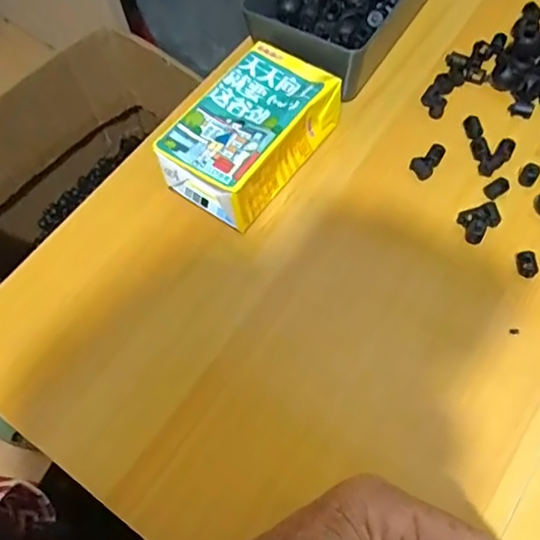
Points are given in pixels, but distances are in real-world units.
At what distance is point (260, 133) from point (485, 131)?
149mm

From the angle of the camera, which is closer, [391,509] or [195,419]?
[391,509]

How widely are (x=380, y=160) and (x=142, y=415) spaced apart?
0.699 ft

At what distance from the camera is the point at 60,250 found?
0.348m

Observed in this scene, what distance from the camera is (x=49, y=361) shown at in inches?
12.47

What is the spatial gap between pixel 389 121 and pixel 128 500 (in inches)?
11.03

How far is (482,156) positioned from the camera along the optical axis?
0.361 metres

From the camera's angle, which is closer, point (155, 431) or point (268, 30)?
point (155, 431)

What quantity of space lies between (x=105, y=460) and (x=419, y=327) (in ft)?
0.588

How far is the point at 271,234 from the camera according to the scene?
348 millimetres

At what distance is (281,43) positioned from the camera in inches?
14.78

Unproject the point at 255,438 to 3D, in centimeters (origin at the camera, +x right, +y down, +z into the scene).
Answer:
(-0.8, 8.7, 29.8)

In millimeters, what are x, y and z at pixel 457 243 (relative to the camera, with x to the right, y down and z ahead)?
(110, -16, 336)

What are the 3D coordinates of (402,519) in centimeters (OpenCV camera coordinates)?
(4.9, 9.2, 21.3)

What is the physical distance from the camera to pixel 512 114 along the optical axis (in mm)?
377

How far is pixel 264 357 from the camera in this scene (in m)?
0.314

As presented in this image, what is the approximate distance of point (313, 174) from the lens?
36.8 centimetres

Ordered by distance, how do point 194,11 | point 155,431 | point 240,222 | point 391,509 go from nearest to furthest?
point 391,509, point 155,431, point 240,222, point 194,11

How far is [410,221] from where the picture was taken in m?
0.345

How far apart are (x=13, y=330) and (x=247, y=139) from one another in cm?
17.2

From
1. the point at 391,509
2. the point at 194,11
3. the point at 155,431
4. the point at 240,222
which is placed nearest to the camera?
the point at 391,509

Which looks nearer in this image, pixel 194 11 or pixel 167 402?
pixel 167 402

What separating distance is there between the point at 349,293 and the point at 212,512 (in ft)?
0.449
